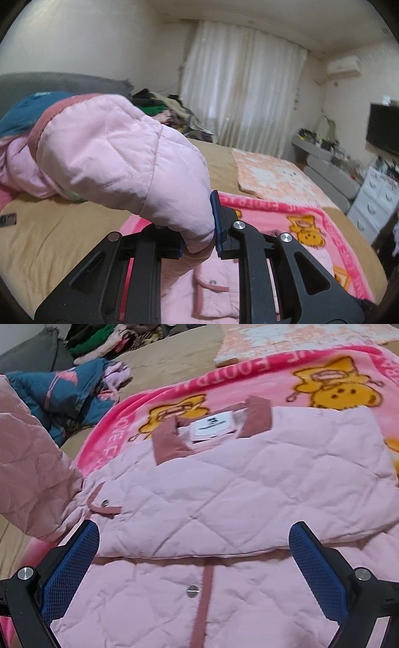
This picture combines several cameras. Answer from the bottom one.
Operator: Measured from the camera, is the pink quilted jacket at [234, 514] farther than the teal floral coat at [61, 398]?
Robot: No
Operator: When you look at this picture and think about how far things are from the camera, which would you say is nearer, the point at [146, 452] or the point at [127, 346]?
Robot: The point at [146, 452]
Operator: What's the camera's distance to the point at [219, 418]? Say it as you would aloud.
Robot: Forty-three centimetres
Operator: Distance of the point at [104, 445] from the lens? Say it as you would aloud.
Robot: Sixty-one centimetres
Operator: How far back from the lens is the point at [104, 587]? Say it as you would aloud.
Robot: Twenty-seven centimetres
